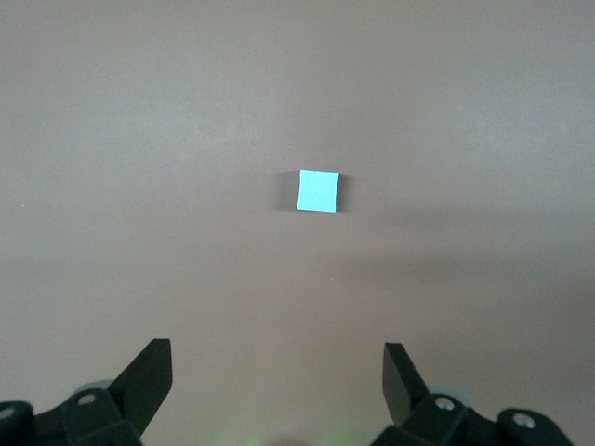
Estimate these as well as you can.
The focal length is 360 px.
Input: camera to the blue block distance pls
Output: 0.552 meters
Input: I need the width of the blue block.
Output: 0.057 meters
